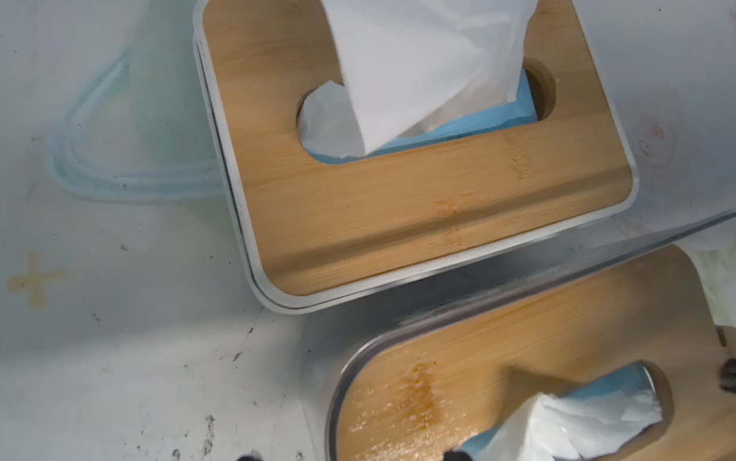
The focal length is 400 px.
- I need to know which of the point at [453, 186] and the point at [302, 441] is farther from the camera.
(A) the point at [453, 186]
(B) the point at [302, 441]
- B
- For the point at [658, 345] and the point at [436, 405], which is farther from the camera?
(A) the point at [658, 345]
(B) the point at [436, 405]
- A
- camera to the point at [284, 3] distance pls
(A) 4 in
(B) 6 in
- B
